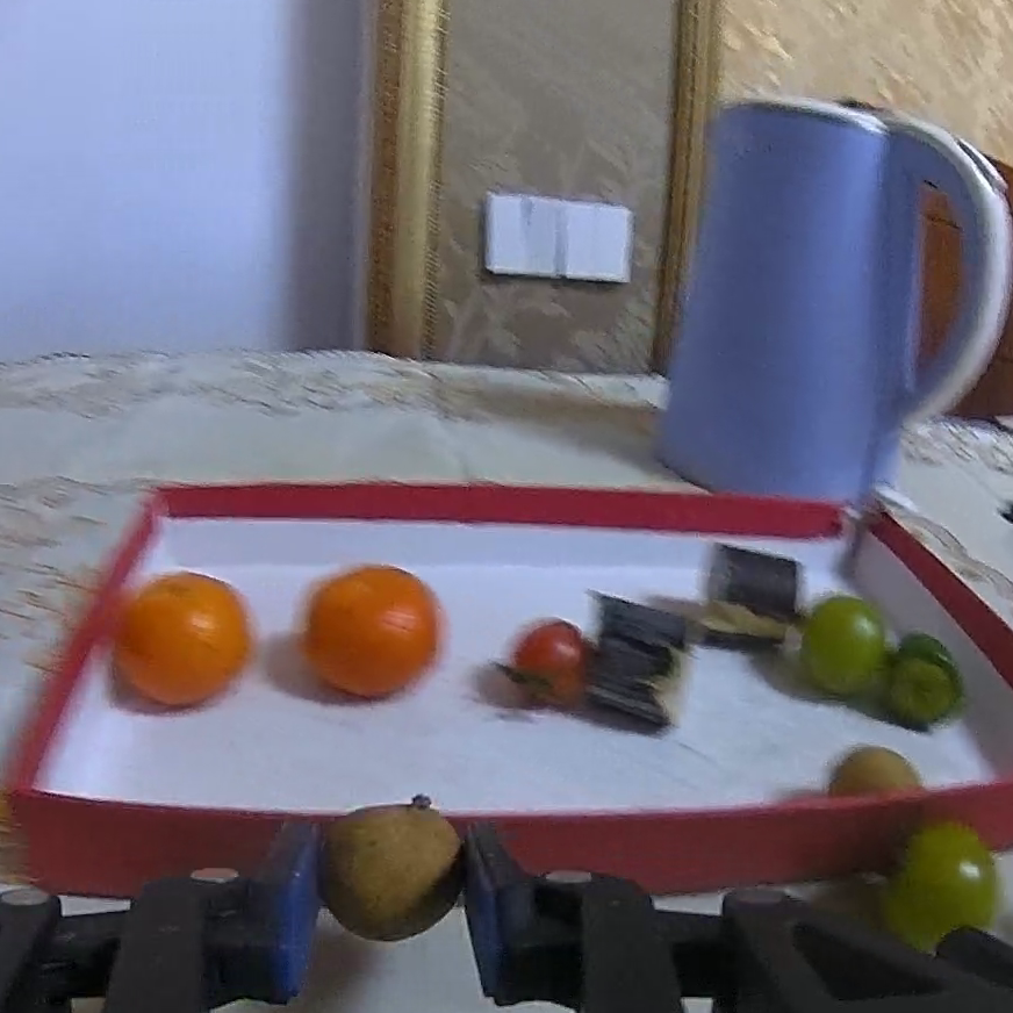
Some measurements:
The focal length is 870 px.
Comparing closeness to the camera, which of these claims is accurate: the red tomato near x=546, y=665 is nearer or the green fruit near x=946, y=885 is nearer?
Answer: the green fruit is nearer
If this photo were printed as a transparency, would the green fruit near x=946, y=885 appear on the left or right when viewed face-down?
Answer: left
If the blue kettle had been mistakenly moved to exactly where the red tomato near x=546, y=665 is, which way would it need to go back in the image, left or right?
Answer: right
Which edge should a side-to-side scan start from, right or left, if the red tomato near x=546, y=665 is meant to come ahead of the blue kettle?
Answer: left
